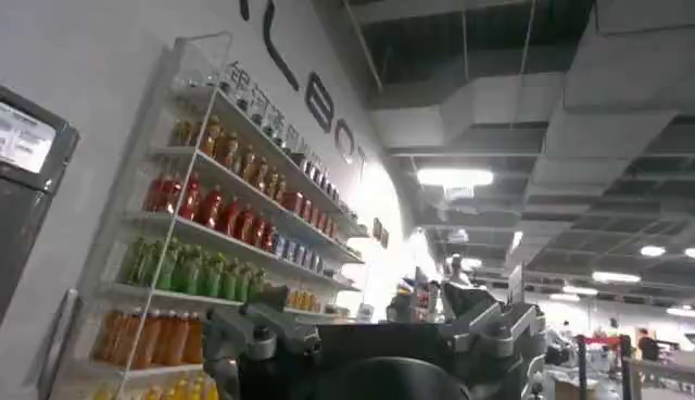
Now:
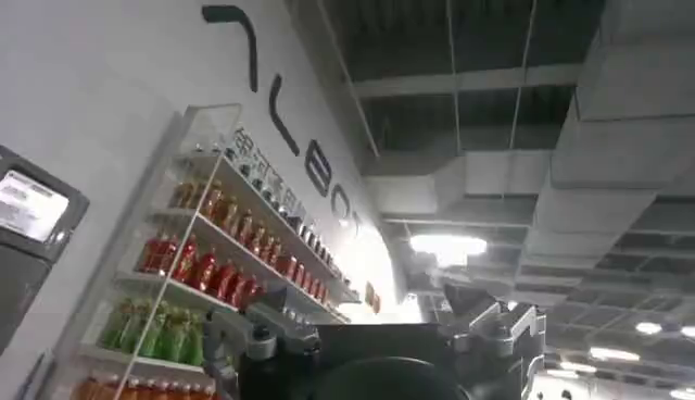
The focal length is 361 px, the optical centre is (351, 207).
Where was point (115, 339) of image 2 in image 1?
[133, 275]
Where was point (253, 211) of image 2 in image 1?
[255, 147]
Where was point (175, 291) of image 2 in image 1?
[184, 228]
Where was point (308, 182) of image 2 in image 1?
[311, 117]
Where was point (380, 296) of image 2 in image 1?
[388, 231]
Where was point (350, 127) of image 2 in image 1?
[351, 57]
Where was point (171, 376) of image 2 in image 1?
[190, 307]
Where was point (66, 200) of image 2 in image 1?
[53, 130]
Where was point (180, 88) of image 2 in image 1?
[166, 18]
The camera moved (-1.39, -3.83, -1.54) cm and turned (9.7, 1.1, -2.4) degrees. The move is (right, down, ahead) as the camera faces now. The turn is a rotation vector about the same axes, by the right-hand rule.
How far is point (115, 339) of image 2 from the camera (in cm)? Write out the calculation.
In image 1: (133, 275)
Lens distortion: small
Without the rotation = (133, 275) rotated by (-9.7, -1.1, 2.4) degrees = (109, 332)
Shift in y = 332 - 339 = -7 px, too small to triangulate
Depth by eye ≈ 147.4 cm
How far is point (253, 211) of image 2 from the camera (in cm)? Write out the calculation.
In image 1: (255, 147)
Lens distortion: small
Without the rotation = (255, 147) rotated by (-9.7, -1.1, 2.4) degrees = (250, 204)
Shift in y = 204 - 211 = -7 px, too small to triangulate
Depth by eye ≈ 218.9 cm
